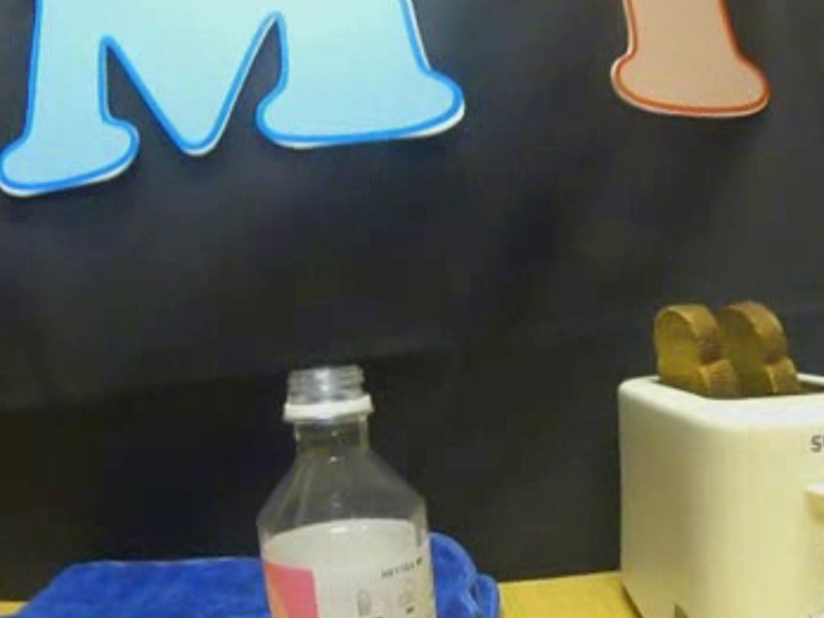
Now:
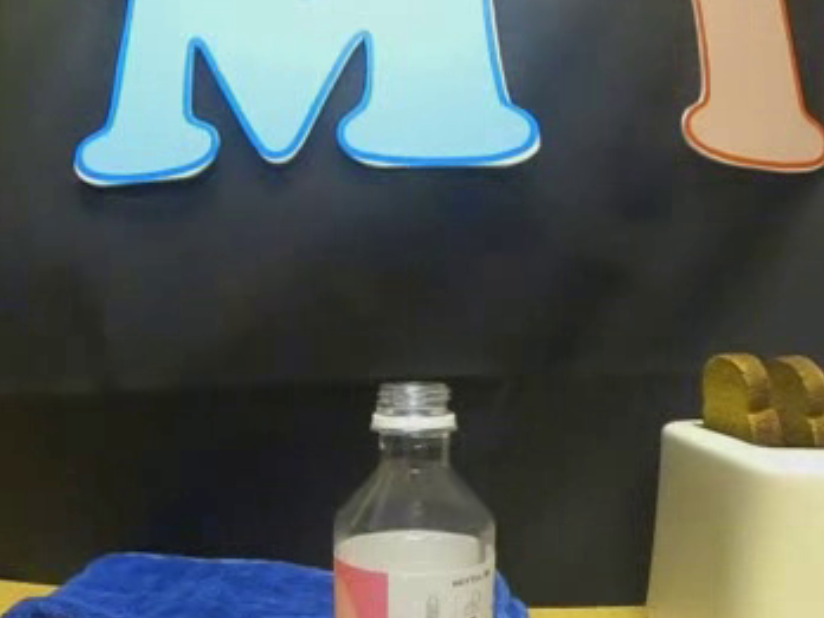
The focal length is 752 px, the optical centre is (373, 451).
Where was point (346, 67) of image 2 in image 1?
[261, 50]
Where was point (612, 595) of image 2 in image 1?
[586, 562]
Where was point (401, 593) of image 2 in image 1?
[329, 589]
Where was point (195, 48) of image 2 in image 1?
[106, 47]
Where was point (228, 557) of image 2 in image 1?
[192, 558]
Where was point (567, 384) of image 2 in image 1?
[515, 353]
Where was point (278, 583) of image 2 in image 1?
[242, 581]
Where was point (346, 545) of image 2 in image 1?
[272, 544]
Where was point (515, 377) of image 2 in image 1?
[463, 350]
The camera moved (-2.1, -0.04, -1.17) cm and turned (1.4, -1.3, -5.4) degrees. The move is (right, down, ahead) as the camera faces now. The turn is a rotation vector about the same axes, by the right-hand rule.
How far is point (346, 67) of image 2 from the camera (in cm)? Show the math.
Same point in image 1: (261, 50)
Lens distortion: too large to triangulate
Estimated depth: about 47.5 cm
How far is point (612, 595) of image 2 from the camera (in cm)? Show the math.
Same point in image 1: (586, 562)
Lens distortion: too large to triangulate
Estimated depth: about 52.1 cm
